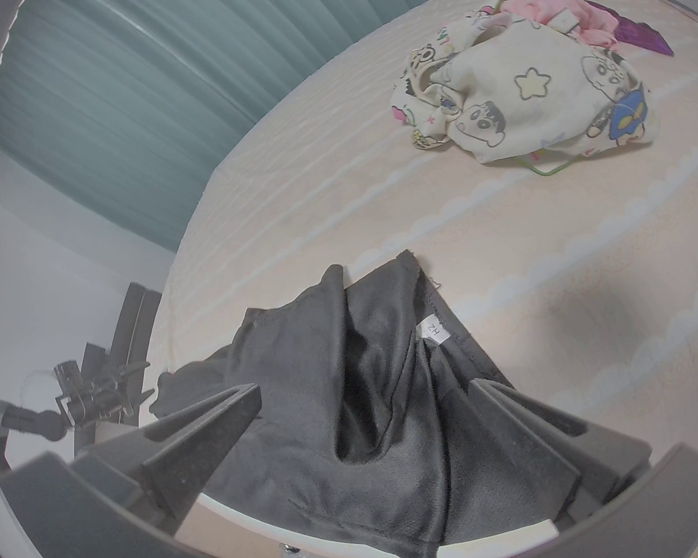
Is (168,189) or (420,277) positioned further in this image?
(168,189)

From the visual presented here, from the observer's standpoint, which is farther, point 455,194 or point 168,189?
point 168,189

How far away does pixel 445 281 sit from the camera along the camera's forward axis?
15.2 cm

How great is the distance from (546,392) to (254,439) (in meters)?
0.24

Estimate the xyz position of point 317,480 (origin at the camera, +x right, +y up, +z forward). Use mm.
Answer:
(-23, -141, 129)

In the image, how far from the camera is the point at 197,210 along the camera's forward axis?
0.95m

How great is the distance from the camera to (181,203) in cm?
169.9

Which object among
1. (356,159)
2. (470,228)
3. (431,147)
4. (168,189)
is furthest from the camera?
(168,189)

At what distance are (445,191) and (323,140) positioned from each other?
283mm

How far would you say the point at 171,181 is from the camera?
4.924 feet

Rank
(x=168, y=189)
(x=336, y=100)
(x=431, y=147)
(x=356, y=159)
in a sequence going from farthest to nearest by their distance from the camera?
(x=168, y=189) > (x=336, y=100) > (x=356, y=159) > (x=431, y=147)

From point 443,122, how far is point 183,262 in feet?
2.73

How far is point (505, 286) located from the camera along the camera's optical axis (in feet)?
0.41

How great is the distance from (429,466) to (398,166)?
25.4 centimetres

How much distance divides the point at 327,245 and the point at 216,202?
26.68 inches

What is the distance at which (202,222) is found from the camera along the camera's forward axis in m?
0.71

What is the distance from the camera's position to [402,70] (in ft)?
1.06

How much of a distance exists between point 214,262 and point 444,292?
0.47 metres

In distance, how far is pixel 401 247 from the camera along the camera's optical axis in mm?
184

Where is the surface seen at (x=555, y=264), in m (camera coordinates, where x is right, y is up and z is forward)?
(0.127, 0.008, 0.109)

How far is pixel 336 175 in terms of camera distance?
0.945ft

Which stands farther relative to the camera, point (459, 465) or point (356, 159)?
point (356, 159)

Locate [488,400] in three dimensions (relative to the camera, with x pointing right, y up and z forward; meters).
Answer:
(0.052, -0.046, 0.072)
